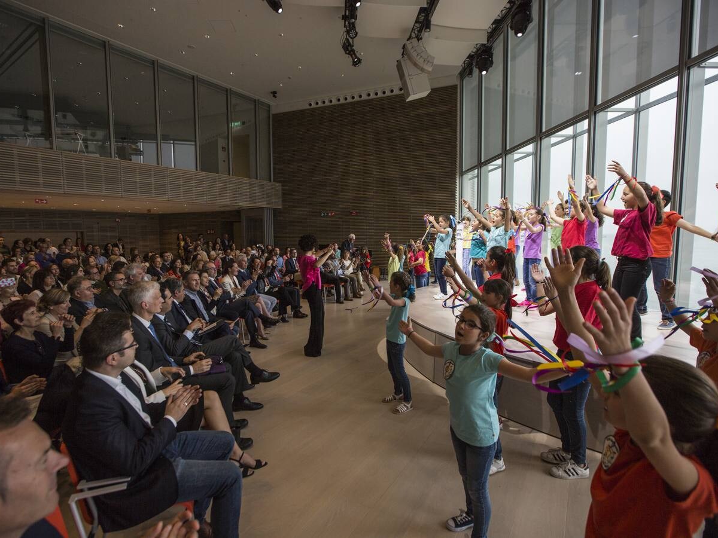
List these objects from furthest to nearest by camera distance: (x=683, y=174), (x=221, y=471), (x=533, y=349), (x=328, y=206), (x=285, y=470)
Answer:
(x=328, y=206) → (x=683, y=174) → (x=285, y=470) → (x=533, y=349) → (x=221, y=471)

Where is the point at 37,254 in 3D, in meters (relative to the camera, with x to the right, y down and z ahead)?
(-7.58, -0.33, 8.62)

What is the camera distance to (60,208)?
14243mm

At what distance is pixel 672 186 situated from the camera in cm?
440

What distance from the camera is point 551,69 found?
691cm

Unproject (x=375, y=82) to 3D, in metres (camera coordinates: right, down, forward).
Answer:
(0.58, -6.80, 13.87)

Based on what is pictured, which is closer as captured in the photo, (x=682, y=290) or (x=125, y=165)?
(x=682, y=290)

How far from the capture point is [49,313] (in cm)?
321

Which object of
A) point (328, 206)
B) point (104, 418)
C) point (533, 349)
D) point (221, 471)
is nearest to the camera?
point (104, 418)

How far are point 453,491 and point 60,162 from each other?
436 inches

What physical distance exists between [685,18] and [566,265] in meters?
4.49

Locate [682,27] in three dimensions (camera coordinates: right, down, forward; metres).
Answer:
(3.38, -2.53, 4.14)

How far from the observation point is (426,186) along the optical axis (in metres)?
14.0

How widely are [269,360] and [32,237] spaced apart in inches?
591

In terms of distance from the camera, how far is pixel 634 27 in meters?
4.94

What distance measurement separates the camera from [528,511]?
236 centimetres

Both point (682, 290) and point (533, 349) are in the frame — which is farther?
point (682, 290)

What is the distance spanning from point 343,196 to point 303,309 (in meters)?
7.74

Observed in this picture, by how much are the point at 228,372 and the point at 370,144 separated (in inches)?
518

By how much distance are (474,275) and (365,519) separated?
201 inches

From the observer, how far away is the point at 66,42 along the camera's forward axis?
935cm

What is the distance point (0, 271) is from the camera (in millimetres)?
4760
